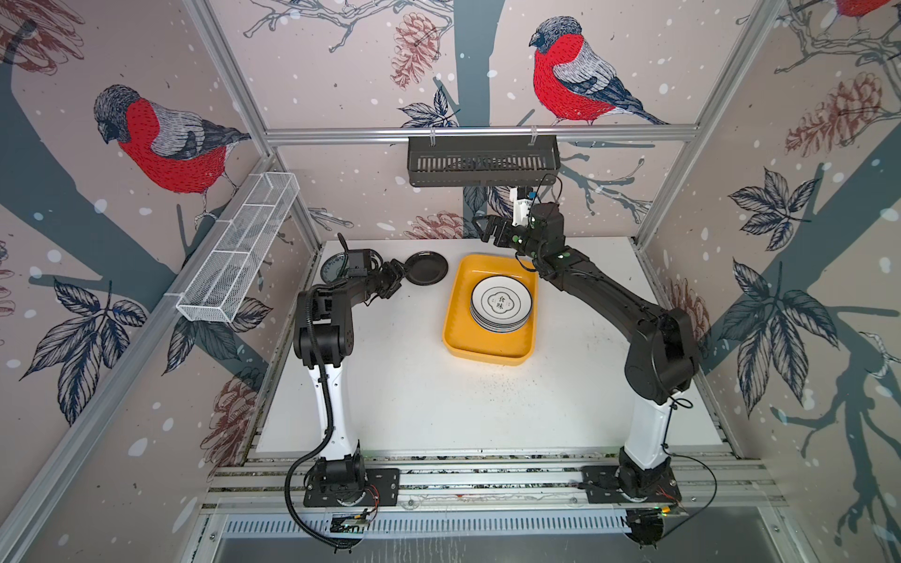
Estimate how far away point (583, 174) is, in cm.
107.5
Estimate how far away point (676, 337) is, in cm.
51.5
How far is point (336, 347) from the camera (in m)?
0.606
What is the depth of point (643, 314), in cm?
53.5
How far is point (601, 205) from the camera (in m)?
1.161
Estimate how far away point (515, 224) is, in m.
0.777
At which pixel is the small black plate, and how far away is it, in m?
(424, 268), 1.134 m
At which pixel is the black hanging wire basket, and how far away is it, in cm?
(434, 160), 95.2 cm
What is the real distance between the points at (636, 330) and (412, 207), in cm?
84.8
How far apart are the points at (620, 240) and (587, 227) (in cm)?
12.8
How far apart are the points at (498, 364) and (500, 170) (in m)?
0.583
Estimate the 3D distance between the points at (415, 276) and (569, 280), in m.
0.592
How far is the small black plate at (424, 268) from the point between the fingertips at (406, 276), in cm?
7.3
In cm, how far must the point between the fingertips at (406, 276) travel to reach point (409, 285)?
2.9
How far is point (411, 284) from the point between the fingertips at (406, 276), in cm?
3.0
